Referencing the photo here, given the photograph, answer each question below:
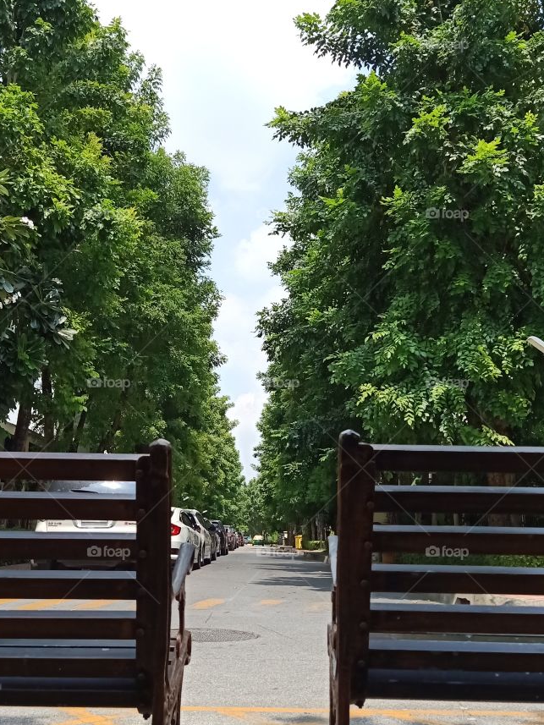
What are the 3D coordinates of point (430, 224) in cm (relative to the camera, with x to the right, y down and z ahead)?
(296, -258, 1607)

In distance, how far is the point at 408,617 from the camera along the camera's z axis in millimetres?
2544

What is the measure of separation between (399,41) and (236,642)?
483 inches

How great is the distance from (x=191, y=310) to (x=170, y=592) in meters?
30.2

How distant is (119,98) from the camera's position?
23.6 metres

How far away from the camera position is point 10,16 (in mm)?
18942

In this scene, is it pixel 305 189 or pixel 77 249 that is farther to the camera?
pixel 305 189

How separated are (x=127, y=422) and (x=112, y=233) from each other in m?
12.7

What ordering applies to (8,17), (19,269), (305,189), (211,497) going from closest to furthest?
1. (19,269)
2. (8,17)
3. (305,189)
4. (211,497)

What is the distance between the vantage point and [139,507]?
2.36 metres

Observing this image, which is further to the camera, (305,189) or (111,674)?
(305,189)

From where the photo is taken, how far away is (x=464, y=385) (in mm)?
15936

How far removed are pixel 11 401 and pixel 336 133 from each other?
921 centimetres

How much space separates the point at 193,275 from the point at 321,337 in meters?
11.5

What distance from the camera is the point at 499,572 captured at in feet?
8.35

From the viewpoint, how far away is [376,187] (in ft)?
59.9

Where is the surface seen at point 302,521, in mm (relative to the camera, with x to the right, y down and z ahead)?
(1782, 9313, 50842)

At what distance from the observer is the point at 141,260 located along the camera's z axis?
2462 cm

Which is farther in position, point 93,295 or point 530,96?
point 93,295

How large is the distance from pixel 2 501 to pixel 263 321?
26.8m

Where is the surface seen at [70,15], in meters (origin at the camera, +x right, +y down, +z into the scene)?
(-4.69, -8.09, 19.74)

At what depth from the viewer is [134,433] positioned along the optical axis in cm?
3098

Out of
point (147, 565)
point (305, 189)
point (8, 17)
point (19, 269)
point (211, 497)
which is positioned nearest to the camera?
point (147, 565)
